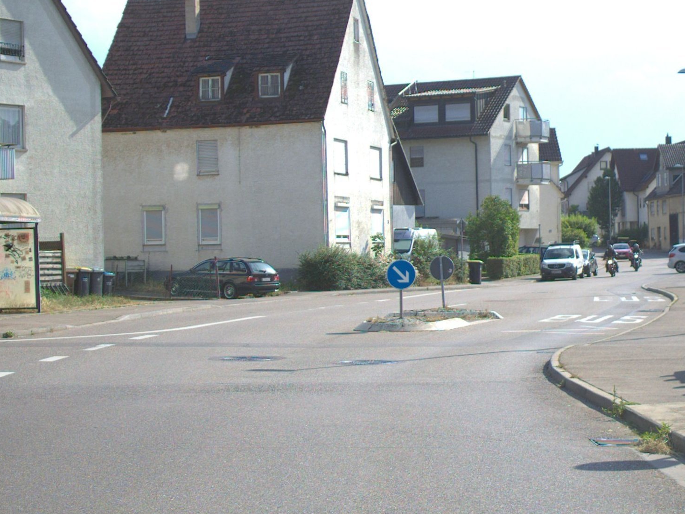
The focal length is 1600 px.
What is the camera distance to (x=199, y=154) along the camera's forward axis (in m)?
64.7

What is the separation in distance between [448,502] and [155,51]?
5974 cm

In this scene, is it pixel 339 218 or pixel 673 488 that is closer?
pixel 673 488

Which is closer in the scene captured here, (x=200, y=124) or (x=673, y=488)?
(x=673, y=488)

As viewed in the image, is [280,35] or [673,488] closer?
[673,488]

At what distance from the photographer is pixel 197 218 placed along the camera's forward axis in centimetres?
6476

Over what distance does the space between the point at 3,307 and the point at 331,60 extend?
3275 cm

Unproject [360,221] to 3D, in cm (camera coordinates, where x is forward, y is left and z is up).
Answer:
(6574, -74, 144)

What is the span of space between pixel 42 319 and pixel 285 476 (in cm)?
2195

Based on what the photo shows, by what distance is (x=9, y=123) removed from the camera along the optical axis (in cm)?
4826

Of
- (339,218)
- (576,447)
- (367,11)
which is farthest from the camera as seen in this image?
(367,11)

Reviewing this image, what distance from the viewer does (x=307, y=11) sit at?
67.1 meters

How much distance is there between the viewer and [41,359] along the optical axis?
22.5 metres

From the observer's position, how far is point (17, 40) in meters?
48.7

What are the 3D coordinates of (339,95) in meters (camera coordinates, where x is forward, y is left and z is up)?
(63.13, 0.10, 6.34)

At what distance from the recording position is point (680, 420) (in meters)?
12.5

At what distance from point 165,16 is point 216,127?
739 centimetres

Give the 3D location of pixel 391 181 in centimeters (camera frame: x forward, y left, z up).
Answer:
(7024, -216, 328)

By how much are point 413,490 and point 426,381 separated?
8.44 m

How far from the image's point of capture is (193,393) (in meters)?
16.6

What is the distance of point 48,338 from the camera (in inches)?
1083

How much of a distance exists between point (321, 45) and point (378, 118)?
15.0 ft

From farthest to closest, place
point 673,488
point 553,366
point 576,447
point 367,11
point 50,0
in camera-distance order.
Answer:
1. point 367,11
2. point 50,0
3. point 553,366
4. point 576,447
5. point 673,488
